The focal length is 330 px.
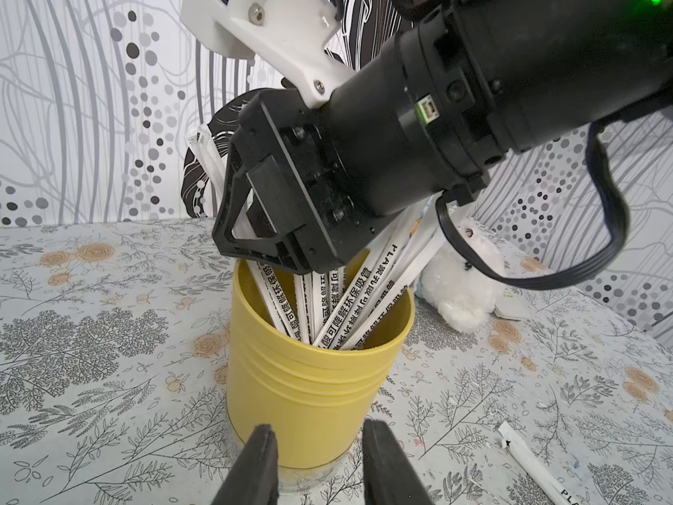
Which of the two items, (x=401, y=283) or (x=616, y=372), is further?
(x=616, y=372)

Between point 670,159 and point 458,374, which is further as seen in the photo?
point 670,159

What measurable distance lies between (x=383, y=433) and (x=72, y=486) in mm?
255

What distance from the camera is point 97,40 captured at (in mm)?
378

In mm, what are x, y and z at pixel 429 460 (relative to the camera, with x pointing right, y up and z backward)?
(82, -174, -304)

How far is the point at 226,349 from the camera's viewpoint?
1.106 ft

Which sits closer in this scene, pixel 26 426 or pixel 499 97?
pixel 499 97

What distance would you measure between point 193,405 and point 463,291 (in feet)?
1.08

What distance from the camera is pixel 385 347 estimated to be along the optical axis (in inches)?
6.91

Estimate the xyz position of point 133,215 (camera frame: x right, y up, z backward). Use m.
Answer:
(-0.318, 0.054, -0.497)

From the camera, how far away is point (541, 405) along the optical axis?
15.46 inches

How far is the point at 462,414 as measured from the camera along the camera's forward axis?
352 mm

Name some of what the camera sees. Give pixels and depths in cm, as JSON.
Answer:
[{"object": "straws", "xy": [343, 299], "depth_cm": 23.2}]

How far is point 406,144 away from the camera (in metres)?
0.12

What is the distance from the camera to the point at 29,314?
0.31 meters

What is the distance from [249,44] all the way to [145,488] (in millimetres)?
274

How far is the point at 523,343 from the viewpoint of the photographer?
47.7 centimetres

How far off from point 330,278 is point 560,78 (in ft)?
0.56
